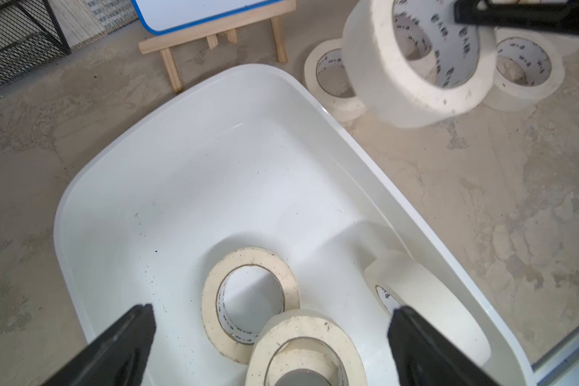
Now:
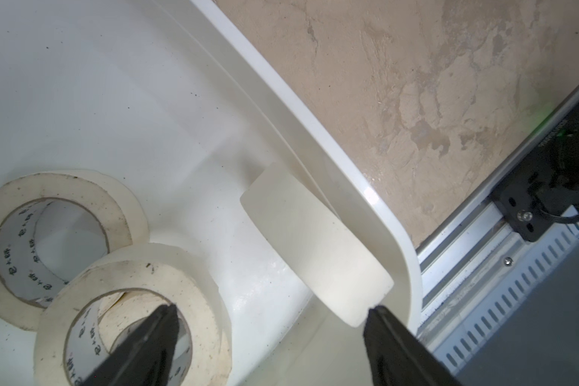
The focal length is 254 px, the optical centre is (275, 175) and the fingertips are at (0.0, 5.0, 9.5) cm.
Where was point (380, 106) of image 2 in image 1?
[476, 238]
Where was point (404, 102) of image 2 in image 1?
[497, 238]
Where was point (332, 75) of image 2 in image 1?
[437, 210]
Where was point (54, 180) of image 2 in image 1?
[260, 254]
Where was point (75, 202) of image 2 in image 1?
[269, 270]
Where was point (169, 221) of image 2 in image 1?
[312, 297]
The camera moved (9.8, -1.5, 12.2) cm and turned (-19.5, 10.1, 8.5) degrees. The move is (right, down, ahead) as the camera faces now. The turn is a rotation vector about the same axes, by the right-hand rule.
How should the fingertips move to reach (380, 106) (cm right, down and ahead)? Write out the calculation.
Match in image 1: (476, 238)
Lens distortion: small
Without the rotation = (476, 238) rotated by (19.5, -10.1, -8.5) degrees = (411, 125)
Disparity in x = 411 - 380 = 31 px
Pixels from centre = 411 - 275 = 136 px
Depth = (focal length * move right - pixels from centre * move ahead) / disparity = (254 * 9.8 - 136 * 12.2) / 31 = (2489.2 - 1659.2) / 31 = 830 / 31 = 26.8 cm
Right of the camera ~ 11.1 cm
Down from the camera ~ -6.9 cm
From the fingertips = (right, down, depth) - fingertips = (11.1, -6.9, 26.8) - (0.0, 5.0, 9.5) = (11.1, -11.9, 17.3) cm
Between the fingers? no
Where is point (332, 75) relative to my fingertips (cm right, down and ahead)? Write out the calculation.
Match in image 1: (437, 210)
Lens distortion: small
Without the rotation = (437, 210) rotated by (19.5, -10.1, -8.5) degrees = (380, 104)
Disparity in x = 380 - 332 = 48 px
Pixels from centre = 380 - 275 = 105 px
Depth = (focal length * move right - pixels from centre * move ahead) / disparity = (254 * 9.8 - 105 * 12.2) / 48 = (2489.2 - 1281) / 48 = 1208.2 / 48 = 25.2 cm
Right of the camera ~ 5.7 cm
Down from the camera ~ -9.4 cm
From the fingertips = (right, down, depth) - fingertips = (5.7, -9.4, 25.2) - (0.0, 5.0, 9.5) = (5.7, -14.4, 15.7) cm
Between the fingers? no
